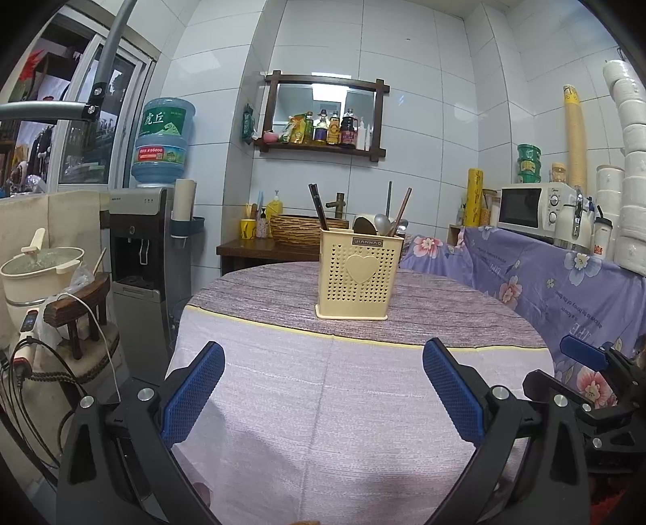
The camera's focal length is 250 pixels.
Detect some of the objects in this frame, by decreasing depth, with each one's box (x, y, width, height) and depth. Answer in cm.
- yellow cup: [240, 219, 16, 20], 127.4 cm
- brown wicker basket: [270, 214, 79, 32], 105.2 cm
- toilet paper roll: [172, 179, 25, 42], 81.4 cm
- blue water jug: [131, 98, 64, 88], 75.1 cm
- metal ladle: [374, 214, 18, 22], 43.9 cm
- beige plastic utensil holder: [316, 228, 87, 92], 41.6 cm

